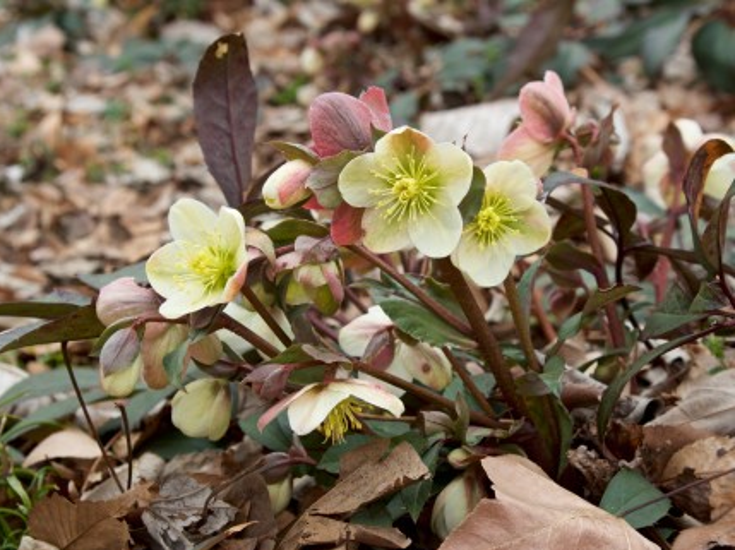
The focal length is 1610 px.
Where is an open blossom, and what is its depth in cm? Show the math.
Pixel: (333, 406)
Endpoints: (259, 420), (396, 398)
Size in the image = √((396 − 259)² + (420 − 398)²) = 139 px
Physical size ≈ 6.9 cm
Depth = focal length × physical size ÷ size in the image = 1610 × 6.9 ÷ 139 = 79.9 cm
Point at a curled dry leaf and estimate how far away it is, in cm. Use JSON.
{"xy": [543, 540], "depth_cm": 79.3}
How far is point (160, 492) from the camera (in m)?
0.92
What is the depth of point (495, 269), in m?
0.81
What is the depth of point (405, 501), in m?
0.84
